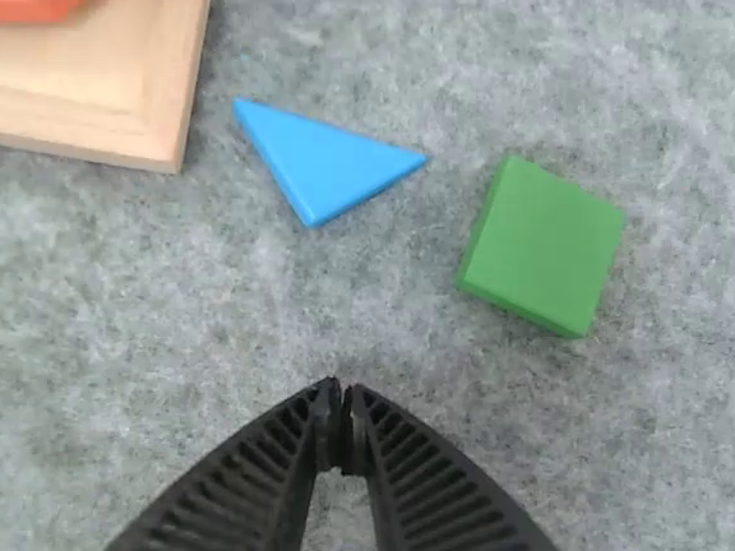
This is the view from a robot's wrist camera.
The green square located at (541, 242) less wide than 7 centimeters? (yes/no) Yes.
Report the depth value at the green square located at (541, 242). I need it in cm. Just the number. 14.3
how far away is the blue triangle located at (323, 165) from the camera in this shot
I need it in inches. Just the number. 5.3
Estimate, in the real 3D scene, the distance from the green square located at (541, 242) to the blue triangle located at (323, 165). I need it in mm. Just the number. 57
